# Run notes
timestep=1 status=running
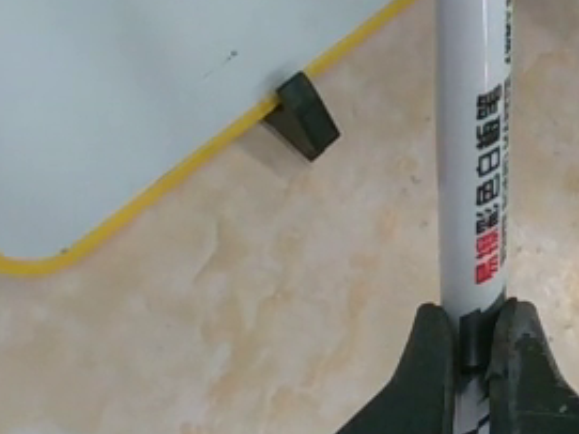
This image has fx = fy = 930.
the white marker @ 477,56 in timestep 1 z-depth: 12.0 cm
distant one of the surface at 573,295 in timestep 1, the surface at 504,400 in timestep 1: The surface at 573,295 in timestep 1
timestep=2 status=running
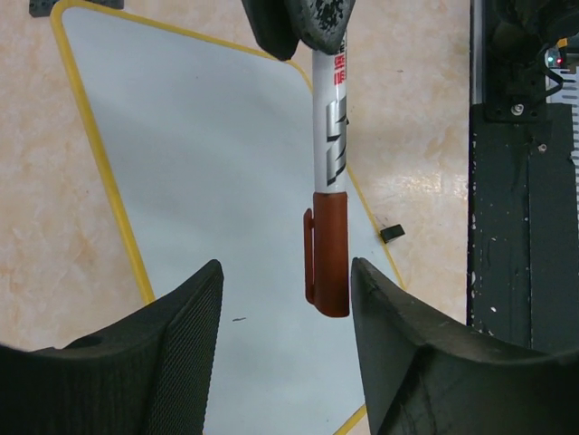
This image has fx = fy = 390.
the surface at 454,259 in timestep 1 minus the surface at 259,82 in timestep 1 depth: -23.4 cm
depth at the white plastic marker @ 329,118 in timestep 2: 11.6 cm
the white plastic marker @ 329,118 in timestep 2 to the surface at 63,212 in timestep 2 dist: 46.2 cm
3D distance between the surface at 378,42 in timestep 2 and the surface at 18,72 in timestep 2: 47.7 cm
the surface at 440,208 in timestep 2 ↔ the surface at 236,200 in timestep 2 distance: 27.0 cm
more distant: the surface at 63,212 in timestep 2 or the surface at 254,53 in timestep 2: The surface at 63,212 in timestep 2
